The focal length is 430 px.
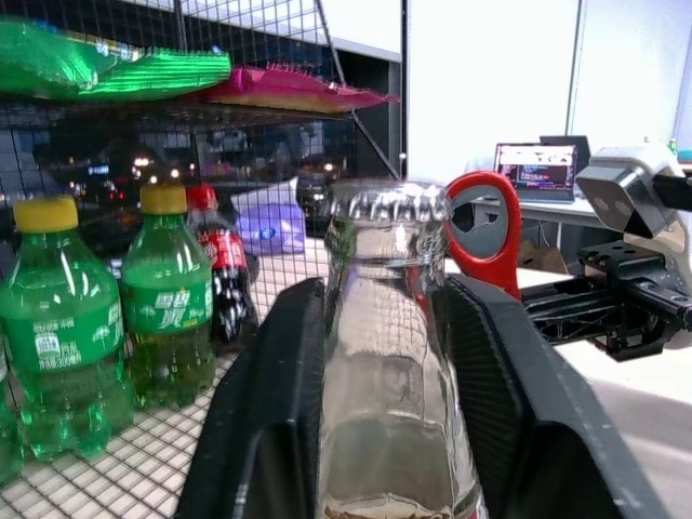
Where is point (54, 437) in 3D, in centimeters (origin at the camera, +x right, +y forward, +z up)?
(-17.9, 26.0, -10.8)

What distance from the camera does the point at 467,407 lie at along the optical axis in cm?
8.0

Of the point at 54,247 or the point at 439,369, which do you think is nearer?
the point at 439,369

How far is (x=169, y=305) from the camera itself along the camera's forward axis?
290mm

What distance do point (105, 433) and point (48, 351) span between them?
0.071m

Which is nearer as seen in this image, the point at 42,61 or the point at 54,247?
the point at 42,61

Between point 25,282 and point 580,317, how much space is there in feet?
0.958

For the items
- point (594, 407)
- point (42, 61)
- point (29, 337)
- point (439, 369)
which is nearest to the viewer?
point (594, 407)

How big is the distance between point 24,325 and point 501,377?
0.262m

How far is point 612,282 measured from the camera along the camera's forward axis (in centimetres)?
20.8

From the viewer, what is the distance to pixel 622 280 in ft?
0.669

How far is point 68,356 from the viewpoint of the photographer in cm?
24.4

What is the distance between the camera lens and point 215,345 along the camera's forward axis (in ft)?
1.211

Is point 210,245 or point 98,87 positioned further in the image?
point 210,245

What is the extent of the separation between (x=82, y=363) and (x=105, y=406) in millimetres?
37

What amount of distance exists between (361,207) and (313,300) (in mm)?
23

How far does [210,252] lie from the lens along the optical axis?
375 mm

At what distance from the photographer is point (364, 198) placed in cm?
8.8

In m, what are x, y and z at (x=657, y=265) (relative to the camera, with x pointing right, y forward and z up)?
(0.151, 0.205, -0.002)

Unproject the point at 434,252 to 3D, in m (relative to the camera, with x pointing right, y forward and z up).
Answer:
(0.018, 0.087, 0.002)

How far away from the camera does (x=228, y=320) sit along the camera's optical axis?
0.373 metres

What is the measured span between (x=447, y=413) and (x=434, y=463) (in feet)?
0.040

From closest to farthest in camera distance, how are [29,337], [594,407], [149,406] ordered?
[594,407], [29,337], [149,406]
